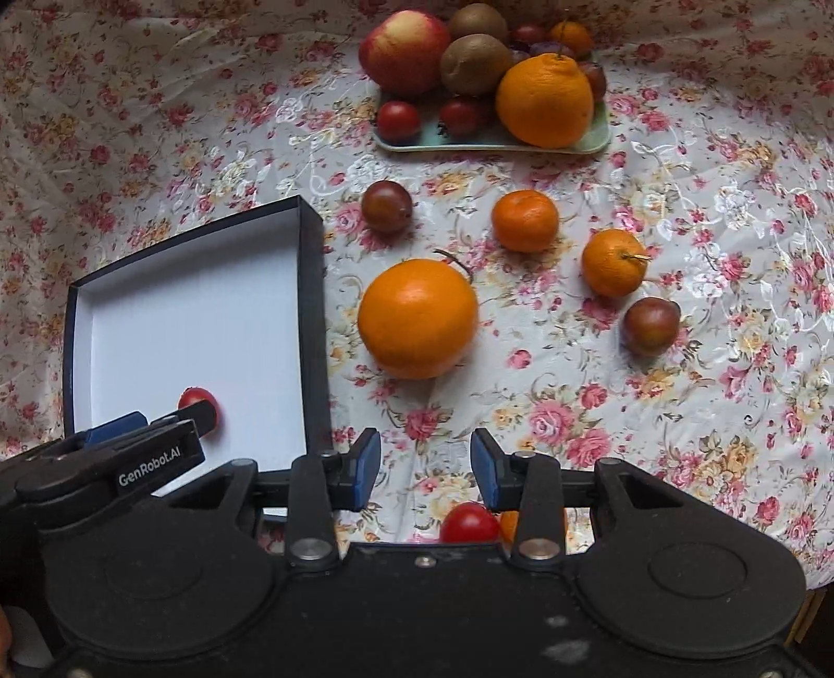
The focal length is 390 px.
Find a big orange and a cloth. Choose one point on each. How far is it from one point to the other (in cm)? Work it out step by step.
Big orange: pixel (418, 312), depth ≈ 19.1 cm
Cloth: pixel (149, 121), depth ≈ 28.4 cm
Gap across the image ≈ 36.7 cm
Depth gap = 28.4 - 19.1 = 9.3 cm
Total distance = sqrt(gap across the image^2 + depth gap^2) = sqrt(36.7^2 + 9.3^2) = 37.9 cm
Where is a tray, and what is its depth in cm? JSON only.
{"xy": [204, 307], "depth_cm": 28.3}
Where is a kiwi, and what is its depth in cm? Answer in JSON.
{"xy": [476, 62], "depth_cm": 20.6}
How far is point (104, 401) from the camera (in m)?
0.300
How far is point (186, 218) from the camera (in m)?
0.311
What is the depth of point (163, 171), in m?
0.322
